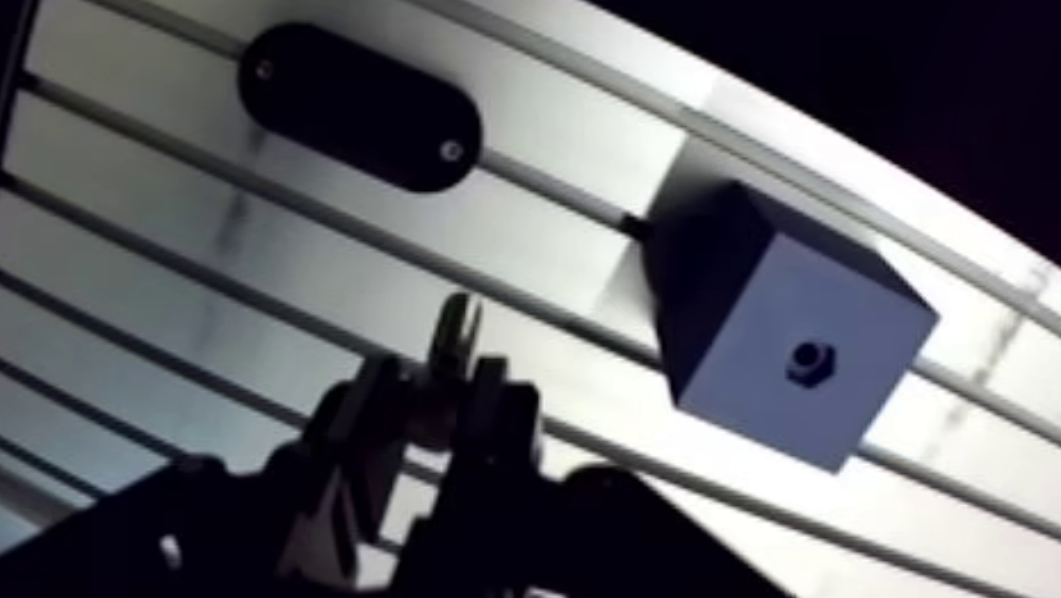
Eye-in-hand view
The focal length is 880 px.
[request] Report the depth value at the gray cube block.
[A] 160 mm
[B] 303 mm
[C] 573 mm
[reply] B
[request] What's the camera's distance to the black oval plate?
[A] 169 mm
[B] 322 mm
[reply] B
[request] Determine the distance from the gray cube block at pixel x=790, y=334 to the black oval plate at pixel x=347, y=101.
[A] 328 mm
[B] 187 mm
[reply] B
